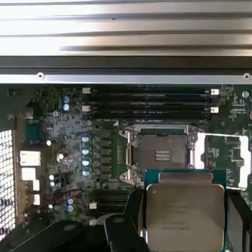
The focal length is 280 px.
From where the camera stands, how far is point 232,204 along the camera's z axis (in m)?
0.14

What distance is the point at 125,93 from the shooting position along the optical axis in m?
0.34

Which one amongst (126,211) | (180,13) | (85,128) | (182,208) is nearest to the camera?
(126,211)

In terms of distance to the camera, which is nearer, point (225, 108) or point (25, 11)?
point (25, 11)

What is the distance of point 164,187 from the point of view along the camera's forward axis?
0.16 metres

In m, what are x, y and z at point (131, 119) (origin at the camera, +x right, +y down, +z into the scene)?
(0.008, -0.008, 0.346)

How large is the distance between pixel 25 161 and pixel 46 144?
0.03m

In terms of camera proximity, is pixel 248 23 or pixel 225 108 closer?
pixel 248 23

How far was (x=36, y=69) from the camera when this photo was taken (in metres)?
0.20

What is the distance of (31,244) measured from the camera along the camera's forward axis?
10.0 centimetres

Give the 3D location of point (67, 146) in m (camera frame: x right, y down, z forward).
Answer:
(-0.070, 0.025, 0.361)

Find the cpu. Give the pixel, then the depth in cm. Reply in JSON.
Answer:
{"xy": [185, 216], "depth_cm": 15.5}

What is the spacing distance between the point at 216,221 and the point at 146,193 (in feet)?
0.13

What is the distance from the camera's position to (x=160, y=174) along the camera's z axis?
163 millimetres

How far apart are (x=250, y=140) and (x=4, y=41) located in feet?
0.91

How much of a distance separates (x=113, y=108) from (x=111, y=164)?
0.223 feet

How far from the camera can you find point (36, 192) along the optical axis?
0.36 meters

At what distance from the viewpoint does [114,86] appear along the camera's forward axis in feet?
1.13
